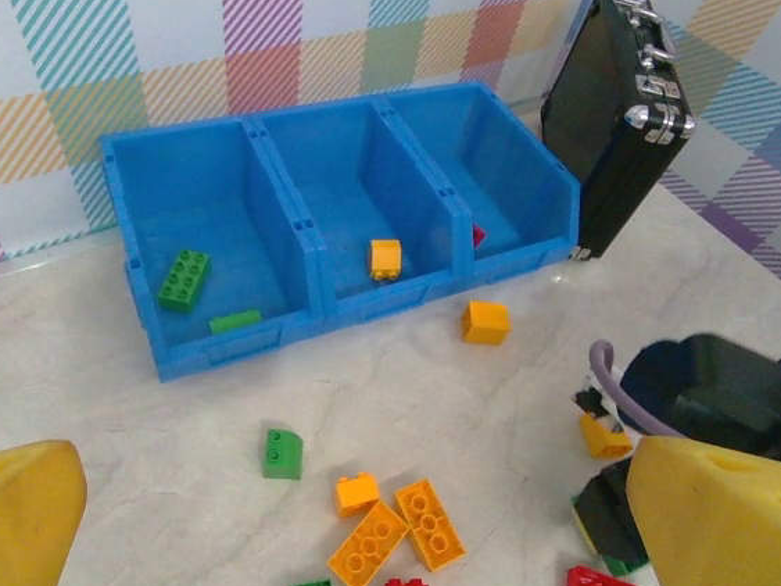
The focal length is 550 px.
Prompt: Which direction, as seen by the camera, would carry the green lego at column 183, row 282 away from the yellow lego at column 436, row 545 rather than toward it: right or left? Format: JSON
Response: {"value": "left"}

Prompt: At the same distance, could all of the yellow brick at column 486, row 324 be captured in a frame sized to just contain the blue plastic tray at column 285, row 195? Format: JSON
Response: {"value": "yes"}

Prompt: Which way should a wrist camera swing, left or right, to re-center its view from the yellow brick at column 486, row 324 to the green lego at column 183, row 282? Format: JSON
Response: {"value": "left"}

